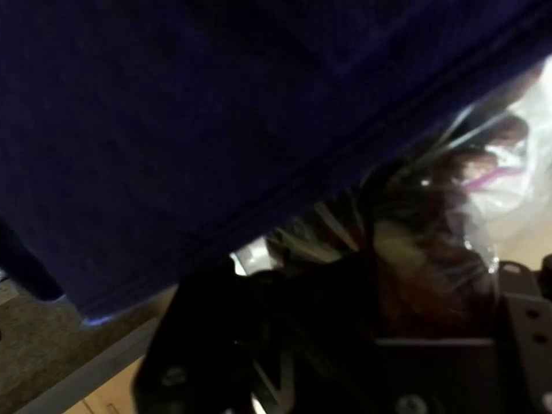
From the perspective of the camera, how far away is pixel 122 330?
157.9 centimetres

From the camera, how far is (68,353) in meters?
1.502

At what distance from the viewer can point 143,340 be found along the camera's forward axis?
1.496m

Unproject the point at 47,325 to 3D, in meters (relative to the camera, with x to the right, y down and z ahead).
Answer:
(-0.764, 0.400, 1.479)

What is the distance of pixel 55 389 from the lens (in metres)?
1.441

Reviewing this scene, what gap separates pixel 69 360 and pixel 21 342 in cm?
16.1

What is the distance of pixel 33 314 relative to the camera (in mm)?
1463

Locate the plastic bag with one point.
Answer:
(443,242)

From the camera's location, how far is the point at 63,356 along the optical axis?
1495 mm

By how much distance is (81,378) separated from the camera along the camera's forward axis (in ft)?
4.709

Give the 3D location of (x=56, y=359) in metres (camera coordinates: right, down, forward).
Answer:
(-0.738, 0.517, 1.486)

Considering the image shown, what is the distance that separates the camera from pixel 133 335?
1555mm
